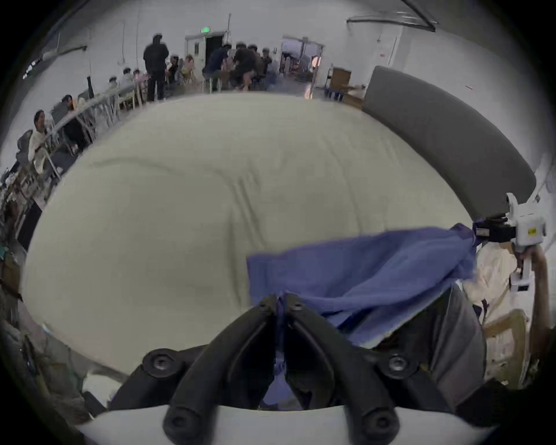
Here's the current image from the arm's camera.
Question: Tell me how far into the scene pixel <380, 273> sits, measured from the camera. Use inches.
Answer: 9.0 in

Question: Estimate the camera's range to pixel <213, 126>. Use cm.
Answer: 50.1 cm

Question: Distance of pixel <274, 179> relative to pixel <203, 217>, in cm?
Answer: 16.8 cm

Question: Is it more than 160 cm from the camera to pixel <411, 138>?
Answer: no

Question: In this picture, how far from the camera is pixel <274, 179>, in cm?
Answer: 34.9 cm

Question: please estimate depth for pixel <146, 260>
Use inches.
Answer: 7.9 in

